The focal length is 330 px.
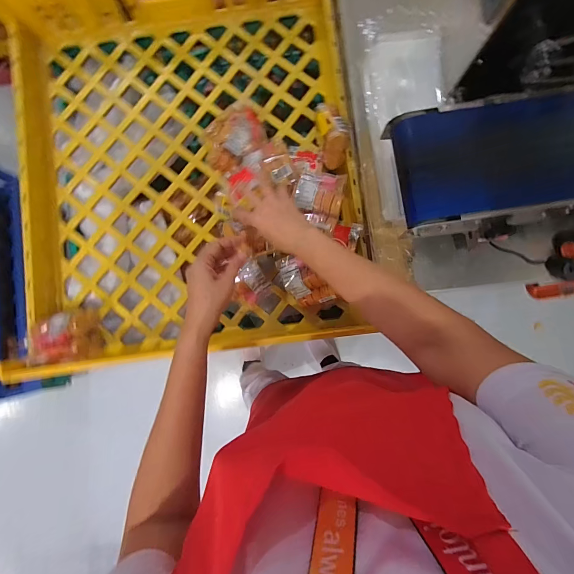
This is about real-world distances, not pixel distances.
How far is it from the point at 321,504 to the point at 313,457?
28mm

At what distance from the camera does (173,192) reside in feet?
2.33

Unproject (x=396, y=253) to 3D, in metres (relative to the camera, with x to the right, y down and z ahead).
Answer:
(0.183, -0.055, 0.552)

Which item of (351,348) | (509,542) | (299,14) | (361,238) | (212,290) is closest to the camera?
(509,542)

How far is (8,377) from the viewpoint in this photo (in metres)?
0.55

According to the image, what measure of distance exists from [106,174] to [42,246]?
204 mm

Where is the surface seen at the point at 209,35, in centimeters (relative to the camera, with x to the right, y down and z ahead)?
(-17.1, -55.1, 72.3)

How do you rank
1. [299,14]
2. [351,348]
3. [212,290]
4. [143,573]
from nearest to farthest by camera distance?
[143,573] → [212,290] → [299,14] → [351,348]

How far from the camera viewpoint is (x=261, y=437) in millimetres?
276

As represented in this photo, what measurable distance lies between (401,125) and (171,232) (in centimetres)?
49.4

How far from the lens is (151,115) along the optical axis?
2.433ft

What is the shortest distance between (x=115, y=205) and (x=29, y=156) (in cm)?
17.6

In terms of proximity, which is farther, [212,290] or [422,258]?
[422,258]

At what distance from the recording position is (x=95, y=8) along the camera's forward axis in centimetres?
68.9

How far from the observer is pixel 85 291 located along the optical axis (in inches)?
27.16

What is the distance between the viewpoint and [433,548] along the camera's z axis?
0.17 metres

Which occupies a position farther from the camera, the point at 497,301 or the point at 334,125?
the point at 497,301

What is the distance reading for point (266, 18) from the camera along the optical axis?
28.77 inches

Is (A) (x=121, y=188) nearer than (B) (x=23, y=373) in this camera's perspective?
No

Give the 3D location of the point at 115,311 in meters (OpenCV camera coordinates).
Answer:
(-0.353, 0.051, 0.679)

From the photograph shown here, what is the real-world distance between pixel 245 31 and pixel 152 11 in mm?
203

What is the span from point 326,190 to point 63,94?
2.068 feet

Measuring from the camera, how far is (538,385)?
0.23m
